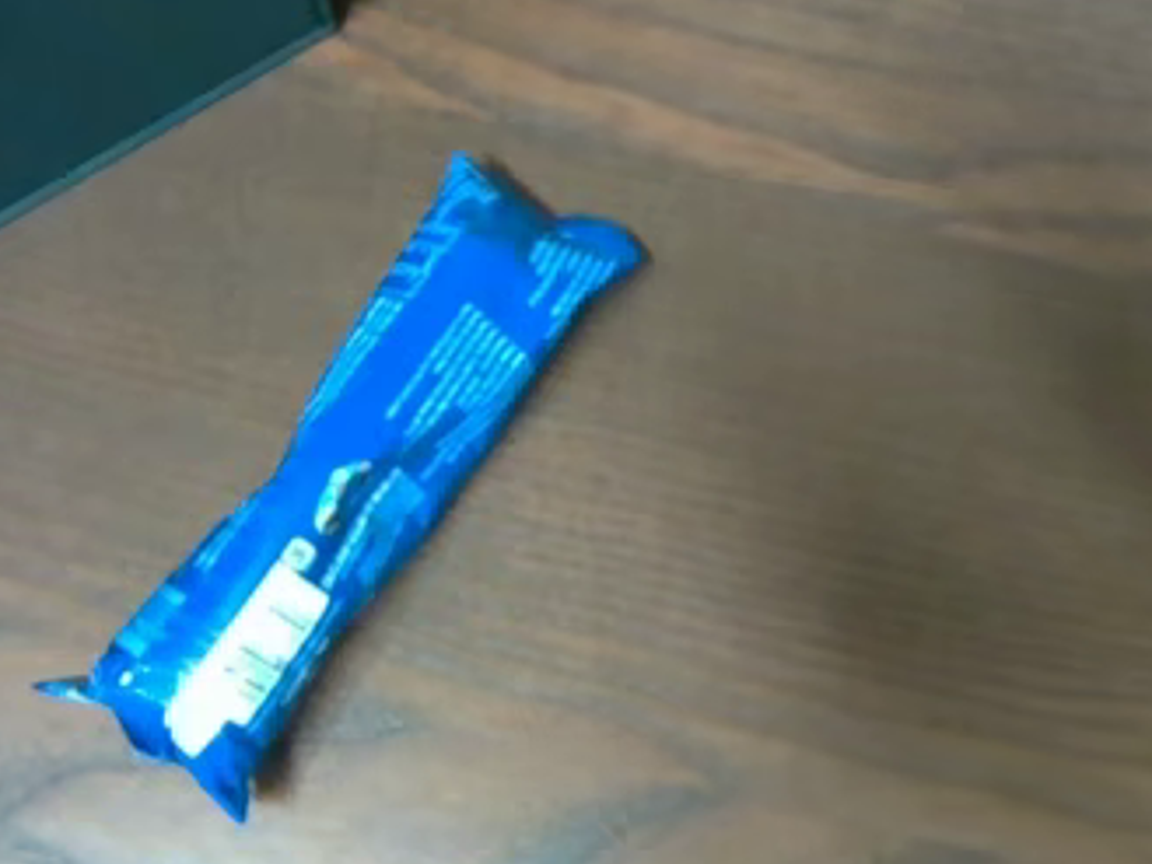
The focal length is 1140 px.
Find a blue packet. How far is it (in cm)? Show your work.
Location: (495, 281)
Opposite edges: (144, 749), (534, 202)
Size in pixels = sqrt((534 - 144)^2 + (749 - 202)^2) = 672 px
Real size: about 16.7 cm
Distance = focal length * real size / size in pixels = 1140 * 16.7 / 672 = 28.3 cm
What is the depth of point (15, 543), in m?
0.30
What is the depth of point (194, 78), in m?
0.33
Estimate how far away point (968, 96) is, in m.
0.36
